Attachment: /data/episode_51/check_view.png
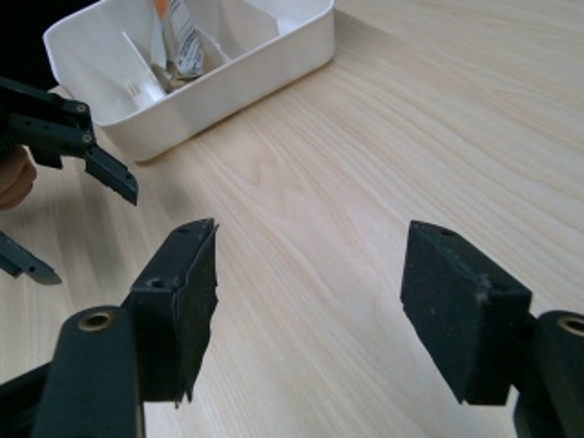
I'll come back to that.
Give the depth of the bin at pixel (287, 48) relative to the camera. It's roughly 33.0 cm from the lens.
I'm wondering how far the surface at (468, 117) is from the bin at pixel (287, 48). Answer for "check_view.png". It comes to 15.3 cm.
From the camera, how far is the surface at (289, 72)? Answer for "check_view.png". That's 34.9 cm.
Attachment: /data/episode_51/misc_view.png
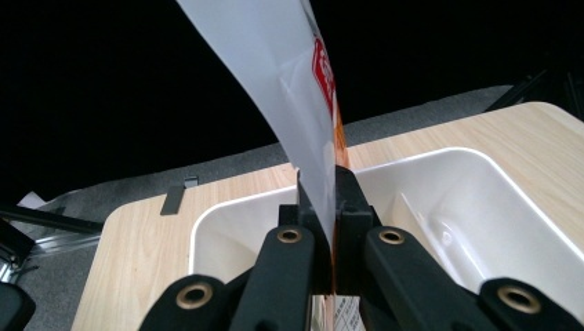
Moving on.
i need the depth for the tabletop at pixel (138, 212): The tabletop at pixel (138, 212) sits about 37.6 cm away.
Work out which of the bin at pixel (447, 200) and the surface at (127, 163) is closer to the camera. The bin at pixel (447, 200) is closest.
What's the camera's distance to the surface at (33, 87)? The surface at (33, 87) sits about 85.7 cm away.
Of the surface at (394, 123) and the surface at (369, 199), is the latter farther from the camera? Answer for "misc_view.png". No
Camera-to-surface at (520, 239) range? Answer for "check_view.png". I'd estimate 22.0 cm.
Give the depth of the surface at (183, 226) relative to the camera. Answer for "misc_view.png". The camera is 35.0 cm from the surface at (183, 226).
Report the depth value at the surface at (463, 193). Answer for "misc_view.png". The depth is 26.2 cm.
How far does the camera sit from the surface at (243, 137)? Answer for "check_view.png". 33.4 cm, roughly.
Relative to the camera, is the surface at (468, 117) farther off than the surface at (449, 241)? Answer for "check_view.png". Yes
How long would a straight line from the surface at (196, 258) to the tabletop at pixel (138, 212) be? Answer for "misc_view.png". Close to 20.6 cm.
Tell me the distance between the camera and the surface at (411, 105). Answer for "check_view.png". It's about 31.0 cm away.
